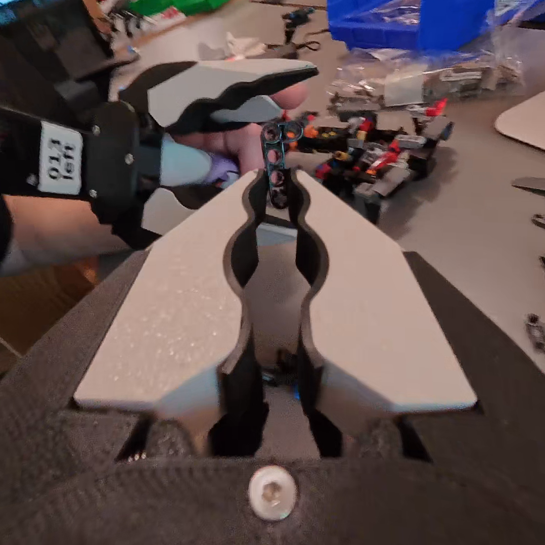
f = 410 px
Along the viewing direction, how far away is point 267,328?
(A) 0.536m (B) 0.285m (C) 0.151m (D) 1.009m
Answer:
B
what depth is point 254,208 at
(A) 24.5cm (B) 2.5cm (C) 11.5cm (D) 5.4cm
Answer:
C
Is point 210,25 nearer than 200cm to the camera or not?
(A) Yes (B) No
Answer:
A
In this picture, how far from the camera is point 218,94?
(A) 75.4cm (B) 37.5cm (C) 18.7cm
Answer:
C
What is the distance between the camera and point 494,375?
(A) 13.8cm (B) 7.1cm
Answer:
B
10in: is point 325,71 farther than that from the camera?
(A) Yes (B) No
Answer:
A
